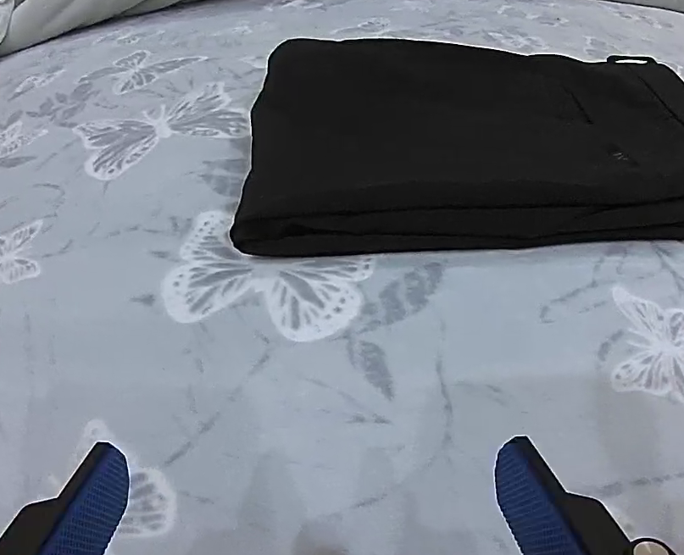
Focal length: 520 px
(1) I'm checking: pixel (86, 537) further than 2 inches from the camera? (Y/N)
Solution: Y
(2) I'm checking: pixel (674, 152) further than 7 inches from the camera? (Y/N)
Solution: Y
(3) I'm checking: pixel (680, 244) further than 7 inches from the camera? (Y/N)
Solution: Y
